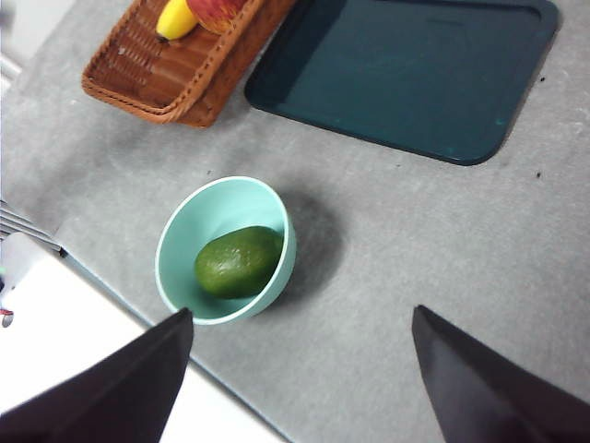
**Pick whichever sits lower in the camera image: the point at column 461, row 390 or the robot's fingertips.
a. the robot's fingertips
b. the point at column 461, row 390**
b. the point at column 461, row 390

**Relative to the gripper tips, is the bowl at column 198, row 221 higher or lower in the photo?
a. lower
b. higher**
b. higher

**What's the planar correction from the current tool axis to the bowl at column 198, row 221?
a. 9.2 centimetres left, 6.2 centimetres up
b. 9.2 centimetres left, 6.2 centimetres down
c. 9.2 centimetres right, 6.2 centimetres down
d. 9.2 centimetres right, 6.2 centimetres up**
b. 9.2 centimetres left, 6.2 centimetres down

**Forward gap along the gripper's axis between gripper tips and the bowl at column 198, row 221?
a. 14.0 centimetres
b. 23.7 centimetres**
b. 23.7 centimetres

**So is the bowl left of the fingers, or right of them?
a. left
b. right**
a. left

